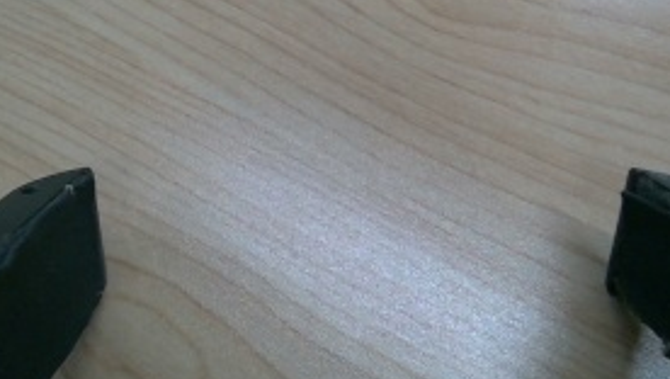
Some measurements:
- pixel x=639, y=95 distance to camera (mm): 120
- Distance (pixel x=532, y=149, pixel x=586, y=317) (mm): 35
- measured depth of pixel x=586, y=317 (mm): 101
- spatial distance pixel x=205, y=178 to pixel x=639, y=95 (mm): 97
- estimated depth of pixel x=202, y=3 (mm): 125
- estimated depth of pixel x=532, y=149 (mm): 114
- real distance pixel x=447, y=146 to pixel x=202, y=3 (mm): 68
